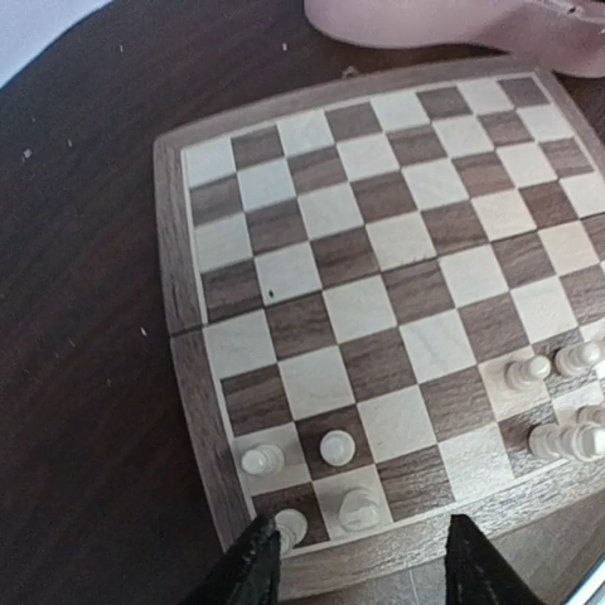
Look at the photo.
Using the gripper's own axes, the move from the fingertips to the board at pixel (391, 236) is 1.4 cm to the right, 3.4 cm up and 15.4 cm forward.
The distance separating the pawn at pixel (522, 374) from the fingertips is 12.1 cm.
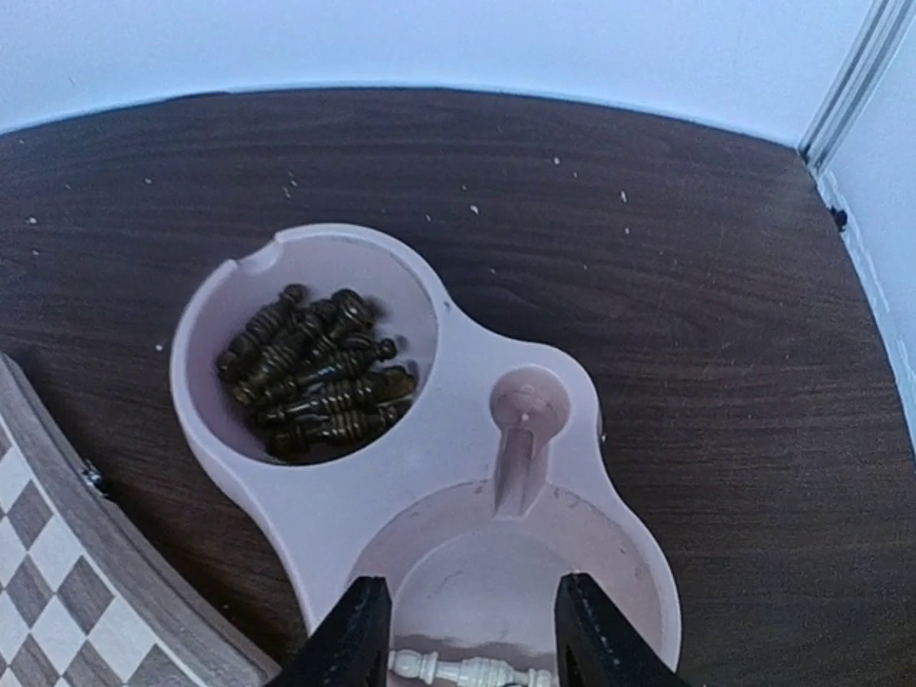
The distance separating the pink double bowl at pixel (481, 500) from the fingertips is 10.0 cm.
